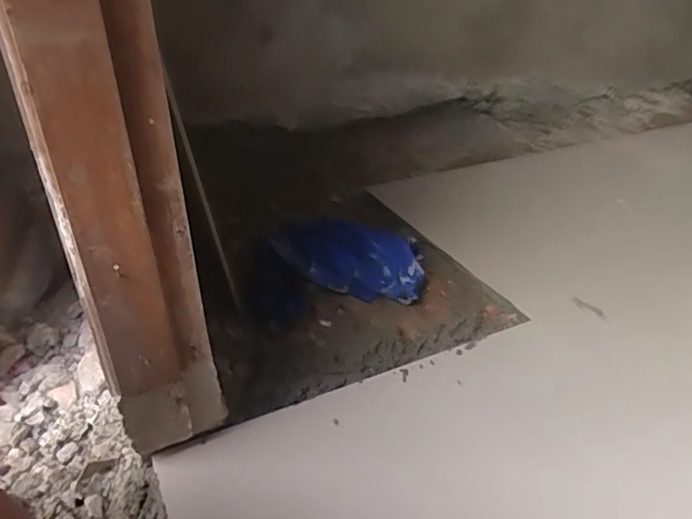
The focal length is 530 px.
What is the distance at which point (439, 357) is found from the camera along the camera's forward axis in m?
0.77

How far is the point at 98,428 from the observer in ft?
2.18

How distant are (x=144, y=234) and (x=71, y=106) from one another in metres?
0.12

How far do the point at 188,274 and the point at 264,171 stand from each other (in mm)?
829

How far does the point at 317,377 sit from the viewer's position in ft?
2.54

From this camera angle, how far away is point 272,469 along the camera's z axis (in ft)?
2.03

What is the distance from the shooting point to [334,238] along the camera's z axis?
94.9 cm

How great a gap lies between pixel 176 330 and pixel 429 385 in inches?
13.95

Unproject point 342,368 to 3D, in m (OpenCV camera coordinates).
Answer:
(-0.005, 0.167, 0.805)

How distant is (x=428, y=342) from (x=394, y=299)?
11.2 centimetres

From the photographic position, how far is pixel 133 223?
47.3cm

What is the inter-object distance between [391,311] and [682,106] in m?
1.46

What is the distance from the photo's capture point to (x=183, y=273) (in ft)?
1.74

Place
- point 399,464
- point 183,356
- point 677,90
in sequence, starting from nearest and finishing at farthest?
point 183,356
point 399,464
point 677,90

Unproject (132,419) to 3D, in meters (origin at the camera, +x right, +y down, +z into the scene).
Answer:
(-0.232, 0.174, 0.572)

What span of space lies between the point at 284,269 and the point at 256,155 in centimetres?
50.1

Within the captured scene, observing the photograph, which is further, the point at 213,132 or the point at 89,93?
the point at 213,132

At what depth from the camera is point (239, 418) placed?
0.67 meters

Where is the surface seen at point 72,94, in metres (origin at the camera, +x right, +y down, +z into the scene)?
(-0.212, -0.128, 0.409)

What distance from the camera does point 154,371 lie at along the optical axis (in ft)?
1.81

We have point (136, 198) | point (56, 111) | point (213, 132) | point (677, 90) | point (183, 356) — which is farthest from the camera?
point (677, 90)

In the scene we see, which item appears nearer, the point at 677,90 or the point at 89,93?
the point at 89,93

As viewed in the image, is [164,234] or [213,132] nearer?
[164,234]
